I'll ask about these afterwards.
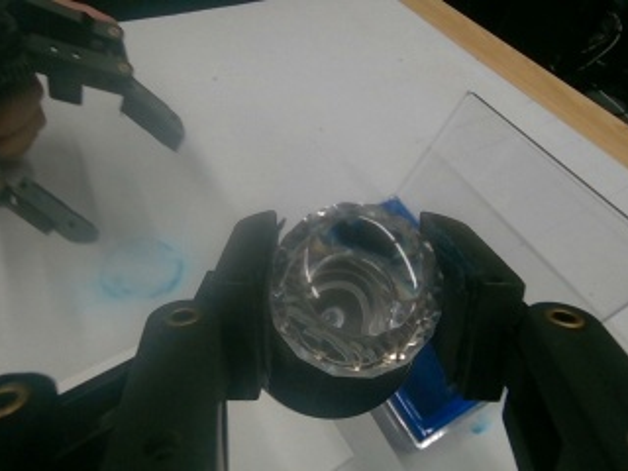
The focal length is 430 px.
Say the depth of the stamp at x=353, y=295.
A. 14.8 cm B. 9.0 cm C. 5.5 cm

B.

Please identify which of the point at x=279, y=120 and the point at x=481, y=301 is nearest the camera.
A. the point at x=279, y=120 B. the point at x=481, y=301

B.

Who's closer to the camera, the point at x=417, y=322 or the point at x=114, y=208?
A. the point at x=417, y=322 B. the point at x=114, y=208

A.

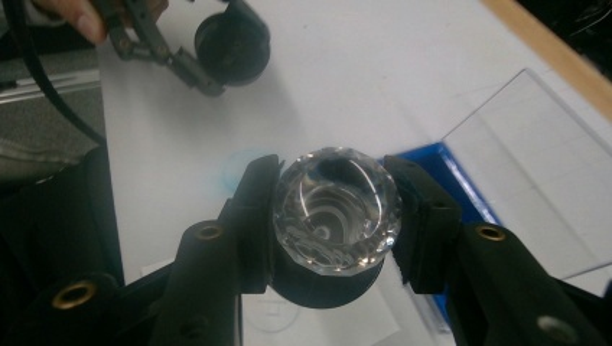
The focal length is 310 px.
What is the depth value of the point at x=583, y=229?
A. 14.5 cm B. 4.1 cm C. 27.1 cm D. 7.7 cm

C.

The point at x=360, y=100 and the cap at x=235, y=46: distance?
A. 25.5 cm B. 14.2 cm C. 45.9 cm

B.

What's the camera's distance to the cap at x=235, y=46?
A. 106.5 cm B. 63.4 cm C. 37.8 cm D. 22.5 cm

D.

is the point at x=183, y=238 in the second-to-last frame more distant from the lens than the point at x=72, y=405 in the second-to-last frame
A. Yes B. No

A.

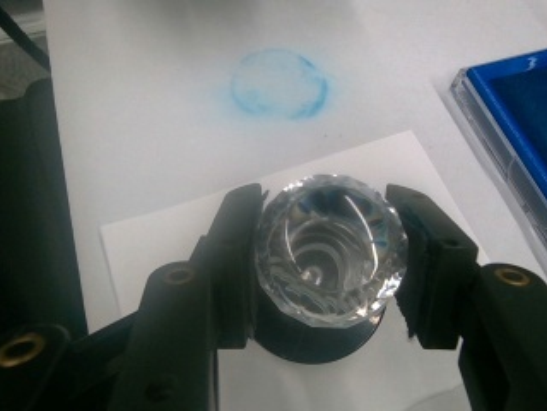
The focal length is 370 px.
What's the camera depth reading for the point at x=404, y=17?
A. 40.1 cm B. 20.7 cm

B.

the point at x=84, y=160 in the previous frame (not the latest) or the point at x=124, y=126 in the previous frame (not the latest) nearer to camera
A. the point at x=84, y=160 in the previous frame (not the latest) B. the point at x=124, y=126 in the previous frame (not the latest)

B.

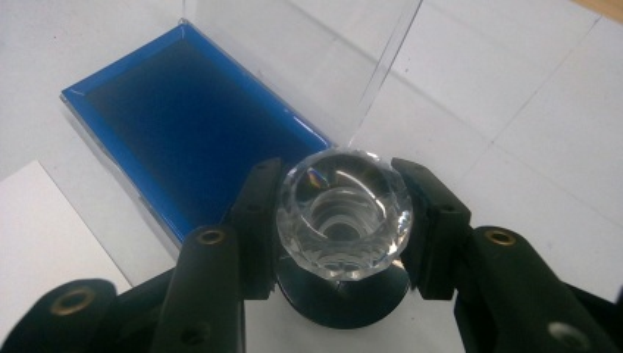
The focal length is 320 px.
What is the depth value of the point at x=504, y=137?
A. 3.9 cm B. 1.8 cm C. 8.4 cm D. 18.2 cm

D.

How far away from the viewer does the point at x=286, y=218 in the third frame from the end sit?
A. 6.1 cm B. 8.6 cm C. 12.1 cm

B.

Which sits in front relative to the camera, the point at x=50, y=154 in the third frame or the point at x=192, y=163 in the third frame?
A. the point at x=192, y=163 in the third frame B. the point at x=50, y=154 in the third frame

A.

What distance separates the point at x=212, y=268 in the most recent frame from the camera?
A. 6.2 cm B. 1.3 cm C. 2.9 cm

A.

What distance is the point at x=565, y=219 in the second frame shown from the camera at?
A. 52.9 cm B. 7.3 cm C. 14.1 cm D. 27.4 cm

D.

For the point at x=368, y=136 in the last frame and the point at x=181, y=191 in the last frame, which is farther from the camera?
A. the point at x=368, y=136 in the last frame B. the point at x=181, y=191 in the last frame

A.

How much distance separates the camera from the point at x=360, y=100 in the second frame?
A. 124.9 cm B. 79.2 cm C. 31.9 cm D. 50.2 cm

C.

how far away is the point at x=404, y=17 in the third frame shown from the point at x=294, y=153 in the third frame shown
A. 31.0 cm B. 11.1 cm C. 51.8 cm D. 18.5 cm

B.

